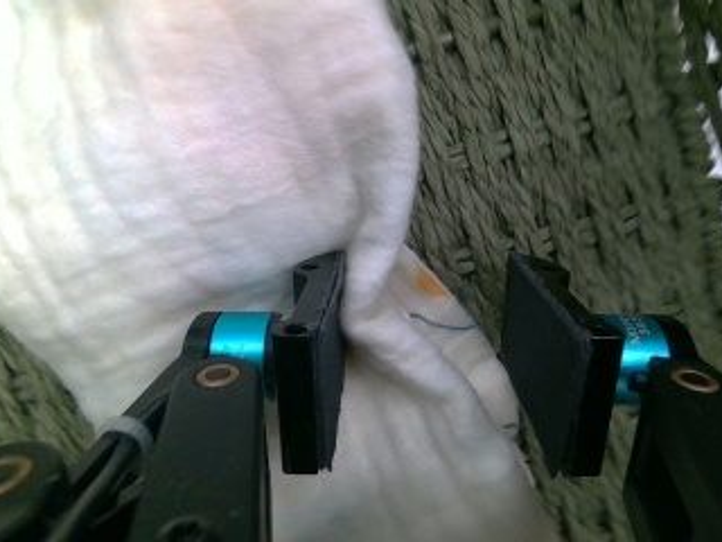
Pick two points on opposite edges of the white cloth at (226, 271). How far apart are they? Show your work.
True size: about 7.1 cm
Edges: (17, 335), (406, 217)
Apparent size = sqrt((406 - 17)^2 + (335 - 217)^2) = 407 px
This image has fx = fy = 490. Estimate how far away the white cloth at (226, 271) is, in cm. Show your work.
Depth = focal length * true size / apparent size = 490 * 7.1 / 407 = 8.5 cm
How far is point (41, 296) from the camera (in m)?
0.082
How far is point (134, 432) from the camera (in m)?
0.062
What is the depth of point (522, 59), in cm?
10.7
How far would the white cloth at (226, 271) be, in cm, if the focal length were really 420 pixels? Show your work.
Depth = focal length * true size / apparent size = 420 * 7.1 / 407 = 7.3 cm
